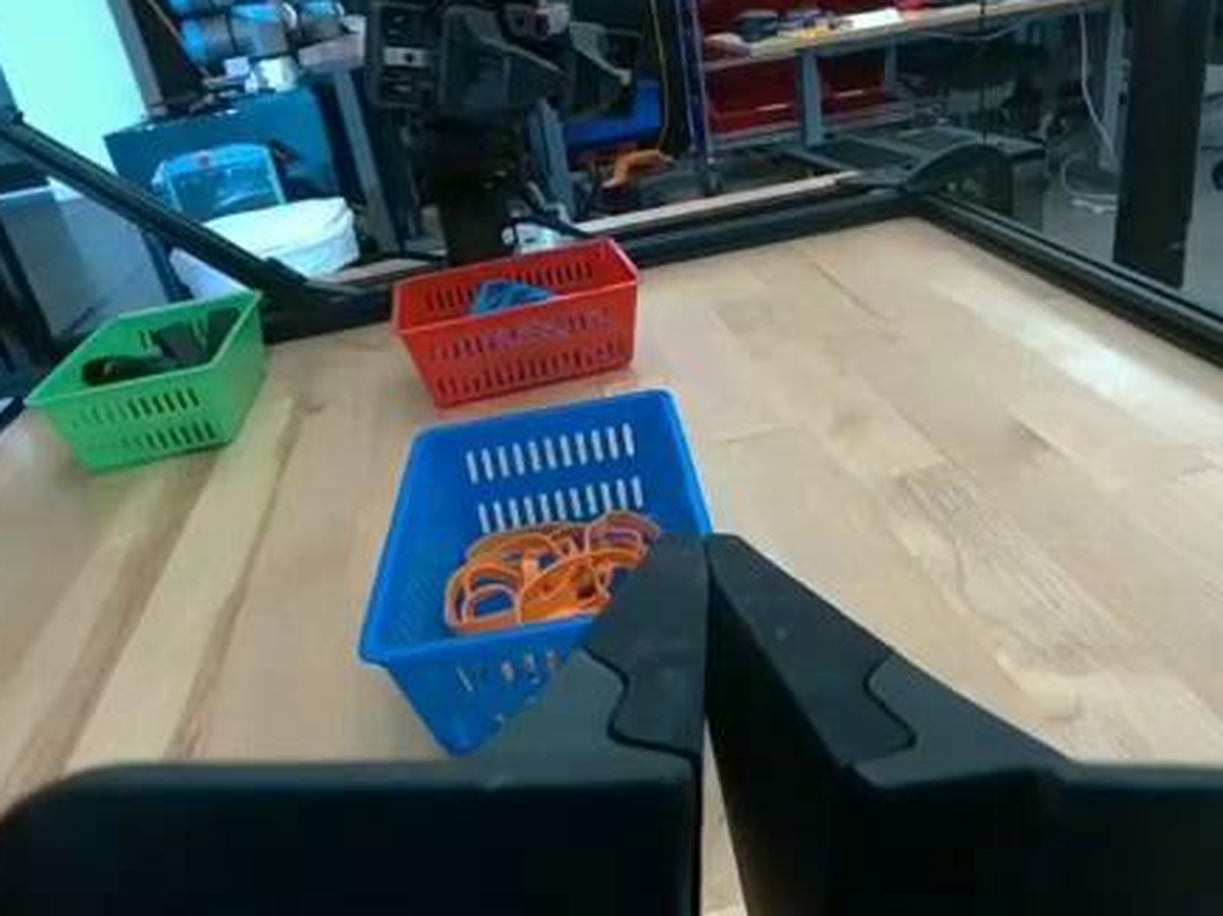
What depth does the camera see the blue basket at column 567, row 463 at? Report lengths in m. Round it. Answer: 0.41
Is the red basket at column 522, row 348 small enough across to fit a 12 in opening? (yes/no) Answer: yes
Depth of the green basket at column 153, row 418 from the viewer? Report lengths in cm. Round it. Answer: 55
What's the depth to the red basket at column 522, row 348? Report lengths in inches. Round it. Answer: 22
